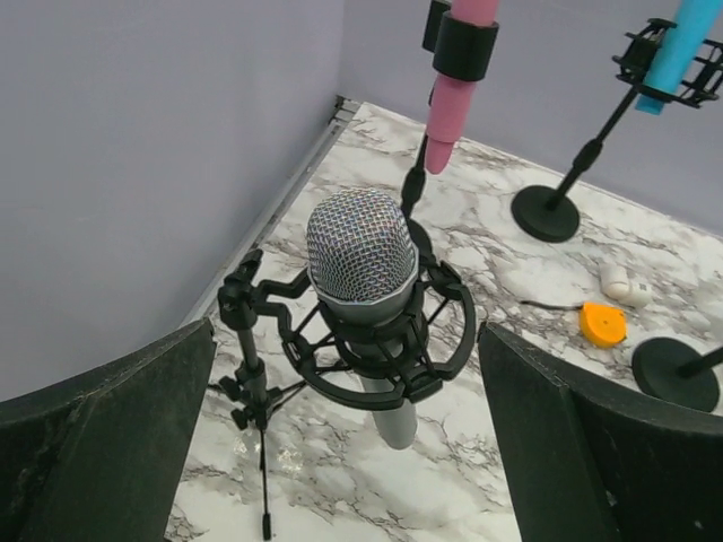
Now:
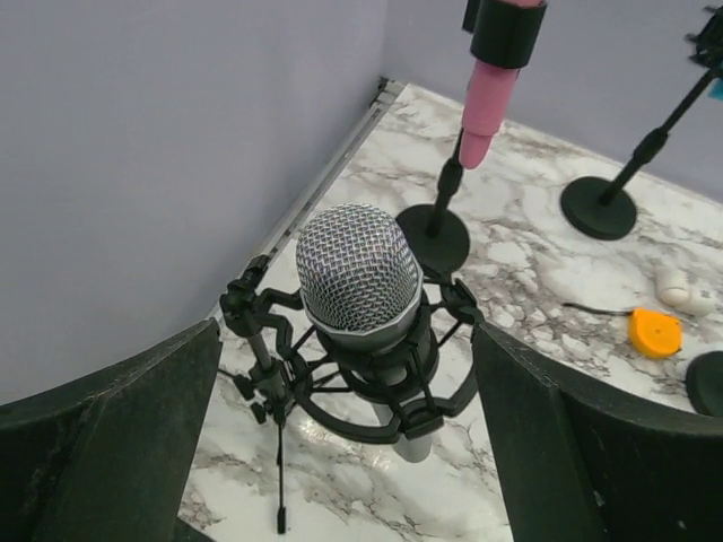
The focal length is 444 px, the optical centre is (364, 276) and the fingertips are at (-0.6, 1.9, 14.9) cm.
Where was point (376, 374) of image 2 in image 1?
[380, 345]
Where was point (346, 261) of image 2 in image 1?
[358, 235]
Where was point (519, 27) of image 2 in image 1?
[475, 45]
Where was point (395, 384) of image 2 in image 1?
[395, 357]
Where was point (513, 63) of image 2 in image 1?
[472, 76]
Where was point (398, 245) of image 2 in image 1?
[400, 222]
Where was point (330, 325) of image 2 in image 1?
[340, 298]
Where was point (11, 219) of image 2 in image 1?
out of view
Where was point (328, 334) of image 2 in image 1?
[334, 310]
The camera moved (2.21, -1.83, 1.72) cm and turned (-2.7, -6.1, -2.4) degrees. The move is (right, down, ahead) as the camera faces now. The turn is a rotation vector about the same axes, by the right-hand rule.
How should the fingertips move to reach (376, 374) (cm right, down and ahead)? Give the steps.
In image 1: (380, 345)
Lens distortion: small
With the camera's turn undone = (380, 345) rotated by (2.7, 6.1, 2.4) degrees = (425, 326)
Disparity in x = 425 - 376 = 49 px
Pixels from centre = 425 - 364 = 61 px
Depth = (focal length * move right - pixels from centre * move ahead) / disparity = (444 * 2.21 - 61 * 1.72) / 49 = (981.24 - 104.92) / 49 = 876.32 / 49 = 17.9 cm
Right of the camera = (x - centre x) * depth / focal length = (376 - 364) * 17.9 / 444 = 0.5 cm
Down from the camera = (y - centre y) * depth / focal length = (374 - 276) * 17.9 / 444 = 4.0 cm
From the fingertips = (right, down, depth) - fingertips = (0.5, 4.0, 17.9) - (-0.6, 1.9, 14.9) = (1.1, 2.1, 3.0) cm
If I closed now, would that point be between the fingertips? no
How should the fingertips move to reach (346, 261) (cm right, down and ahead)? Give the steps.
In image 1: (358, 235)
Lens distortion: small
With the camera's turn undone = (358, 235) rotated by (2.7, 6.1, 2.4) degrees = (408, 214)
Disparity in x = 408 - 346 = 62 px
Pixels from centre = 408 - 364 = 44 px
Depth = (focal length * move right - pixels from centre * move ahead) / disparity = (444 * 2.21 - 44 * 1.72) / 62 = (981.24 - 75.68) / 62 = 905.56 / 62 = 14.6 cm
Right of the camera = (x - centre x) * depth / focal length = (346 - 364) * 14.6 / 444 = -0.6 cm
Down from the camera = (y - centre y) * depth / focal length = (261 - 276) * 14.6 / 444 = -0.5 cm
From the fingertips = (right, down, depth) - fingertips = (-0.6, -0.5, 14.6) - (-0.6, 1.9, 14.9) = (0.0, -2.4, -0.3) cm
If I closed now, would that point be between the fingertips? no
